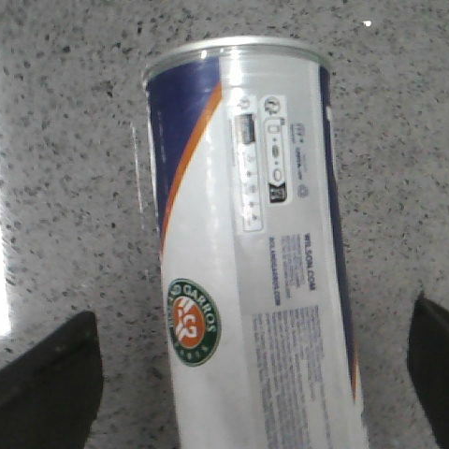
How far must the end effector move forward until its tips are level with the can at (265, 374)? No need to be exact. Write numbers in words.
two centimetres
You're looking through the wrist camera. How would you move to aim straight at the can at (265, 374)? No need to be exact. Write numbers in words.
right zero centimetres, down three centimetres
